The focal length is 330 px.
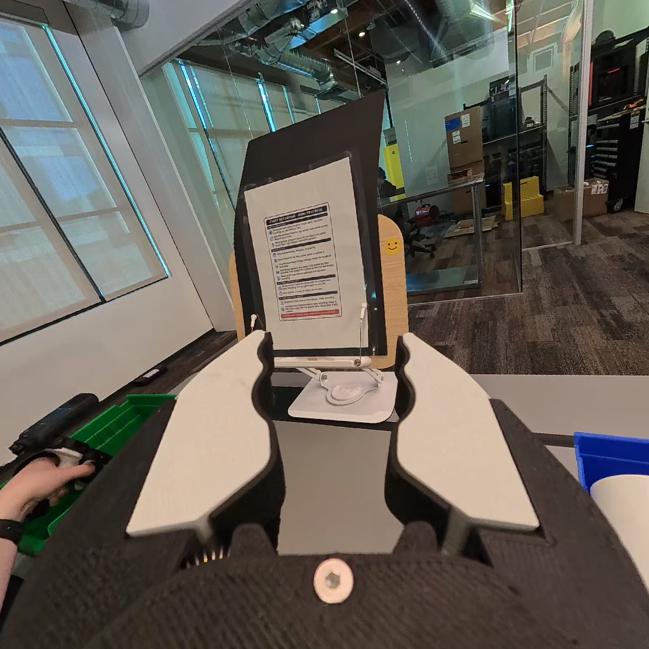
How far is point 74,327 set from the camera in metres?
2.75

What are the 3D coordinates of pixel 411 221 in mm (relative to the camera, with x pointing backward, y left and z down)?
(-4558, -1203, -1363)

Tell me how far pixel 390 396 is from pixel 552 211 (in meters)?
5.12

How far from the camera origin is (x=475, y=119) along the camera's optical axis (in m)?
4.99

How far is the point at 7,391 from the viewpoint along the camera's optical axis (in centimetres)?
234.9

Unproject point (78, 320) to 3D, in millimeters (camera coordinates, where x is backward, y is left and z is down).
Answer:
(-2781, 1974, -9)

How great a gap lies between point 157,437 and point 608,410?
1.996 feet

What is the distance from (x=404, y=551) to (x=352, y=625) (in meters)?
0.01

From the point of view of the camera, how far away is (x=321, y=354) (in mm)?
564

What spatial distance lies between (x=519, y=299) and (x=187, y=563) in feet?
9.50

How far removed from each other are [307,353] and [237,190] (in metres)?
4.55

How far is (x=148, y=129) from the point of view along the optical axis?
10.423 feet

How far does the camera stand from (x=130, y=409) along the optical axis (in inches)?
28.75

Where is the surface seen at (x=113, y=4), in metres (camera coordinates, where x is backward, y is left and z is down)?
(-2.651, 1.498, -2.266)

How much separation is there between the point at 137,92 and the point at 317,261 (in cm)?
348.2

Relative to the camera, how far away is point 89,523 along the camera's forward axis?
6.1 cm

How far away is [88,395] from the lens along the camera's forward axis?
1.928ft

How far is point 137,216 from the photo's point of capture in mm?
3388
